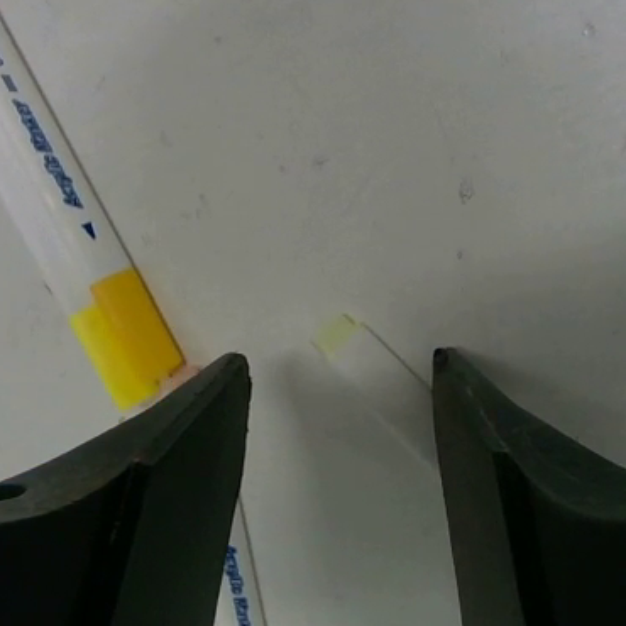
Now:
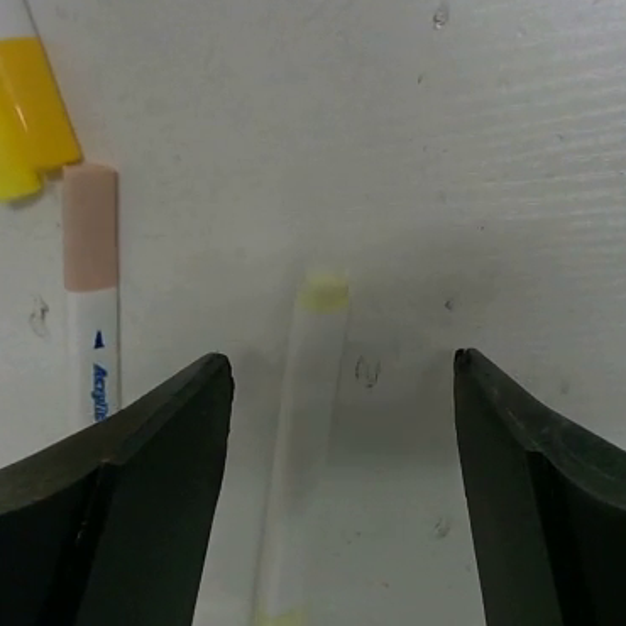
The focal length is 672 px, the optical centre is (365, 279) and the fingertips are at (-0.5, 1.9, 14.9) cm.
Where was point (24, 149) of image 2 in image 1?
[137, 366]
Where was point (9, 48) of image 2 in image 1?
[110, 284]
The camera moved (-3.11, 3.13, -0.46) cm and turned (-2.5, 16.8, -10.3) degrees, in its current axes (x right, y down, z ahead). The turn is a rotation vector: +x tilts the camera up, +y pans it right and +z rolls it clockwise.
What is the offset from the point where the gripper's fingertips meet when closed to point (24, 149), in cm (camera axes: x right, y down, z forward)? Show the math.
Match in image 1: (137, 366)
Lens distortion: small
Without the rotation = (137, 366) rotated by (2.5, -16.8, 10.3) degrees = (-125, 280)
Shift in x = -125 − 24 = -149 px
Pixels from centre = -125 − 365 = -490 px
Depth = (focal length × move right − pixels from centre × move ahead) / shift = (672 × (-3.11) − (-490) × (-0.46)) / (-149) = (-2089.92 − 225.4) / (-149) = -2315.32 / (-149) = 15.5 cm
Right of the camera = (x − centre x) × depth / focal length = (24 − 365) × 15.5 / 672 = -7.9 cm
Down from the camera = (y − centre y) × depth / focal length = (149 − 279) × 15.5 / 672 = -3.0 cm
Offset = (right, down, depth) − fingertips = (-7.9, -3.0, 15.5) − (-0.5, 1.9, 14.9) = (-7.4, -4.9, 0.6) cm
If I closed now, would that point be between the fingertips? no
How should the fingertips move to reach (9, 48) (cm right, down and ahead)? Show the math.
Match in image 1: (110, 284)
Lens distortion: small
Without the rotation = (110, 284) rotated by (2.5, -16.8, 10.3) degrees = (-145, 179)
Shift in x = -145 − 9 = -154 px
Pixels from centre = -145 − 365 = -510 px
Depth = (focal length × move right − pixels from centre × move ahead) / shift = (672 × (-3.11) − (-510) × (-0.46)) / (-154) = (-2089.92 − 234.6) / (-154) = -2324.52 / (-154) = 15.1 cm
Right of the camera = (x − centre x) × depth / focal length = (9 − 365) × 15.1 / 672 = -8.0 cm
Down from the camera = (y − centre y) × depth / focal length = (48 − 279) × 15.1 / 672 = -5.2 cm
Offset = (right, down, depth) − fingertips = (-8.0, -5.2, 15.1) − (-0.5, 1.9, 14.9) = (-7.5, -7.1, 0.2) cm
If I closed now, would that point be between the fingertips? no
